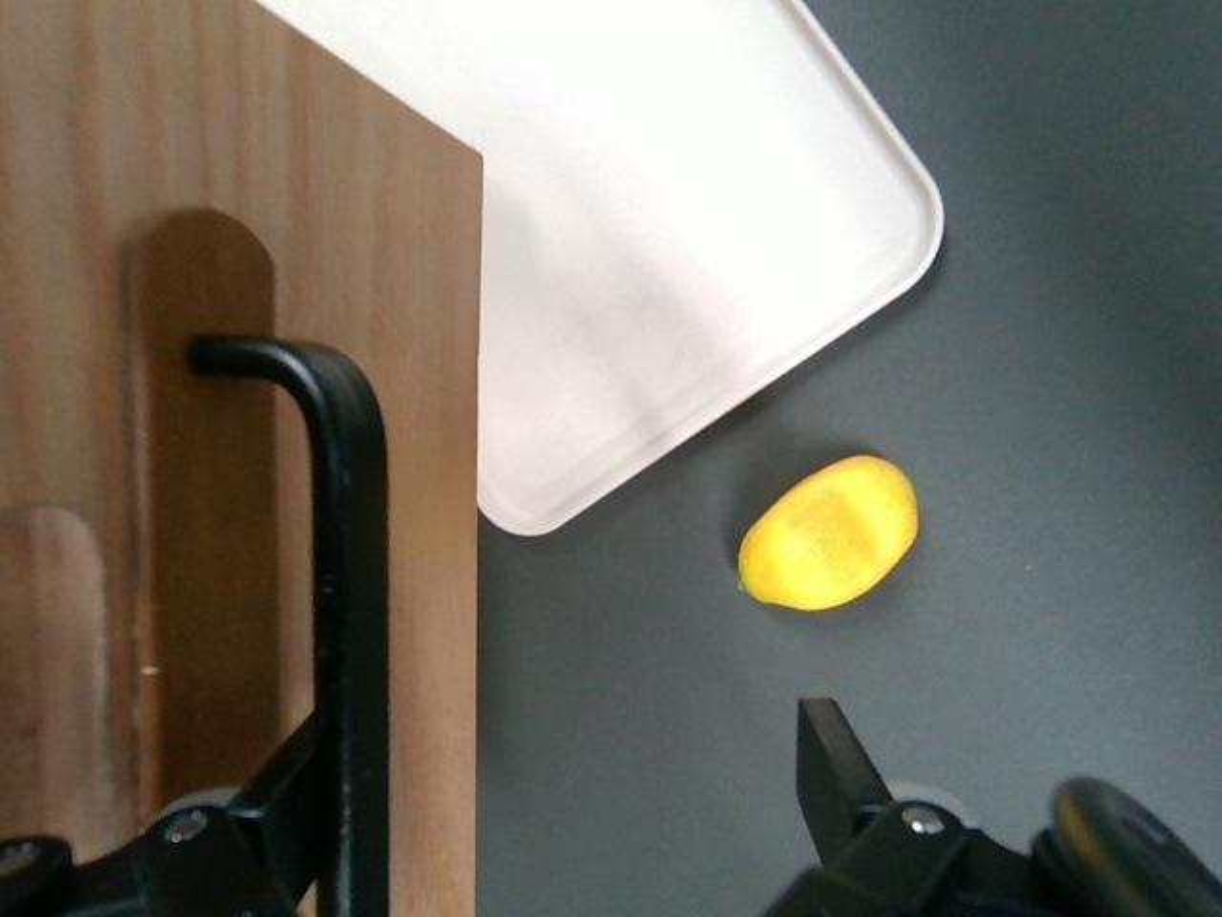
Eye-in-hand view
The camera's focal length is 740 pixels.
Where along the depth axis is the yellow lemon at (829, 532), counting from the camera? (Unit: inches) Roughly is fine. Depth: 12 in.
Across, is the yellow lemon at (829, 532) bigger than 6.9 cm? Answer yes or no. No.
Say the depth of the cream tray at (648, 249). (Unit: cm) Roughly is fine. I'd say 36 cm.
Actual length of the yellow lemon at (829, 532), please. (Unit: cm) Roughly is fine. 8 cm, roughly.
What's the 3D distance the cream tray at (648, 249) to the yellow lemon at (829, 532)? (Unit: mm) It's about 163 mm.
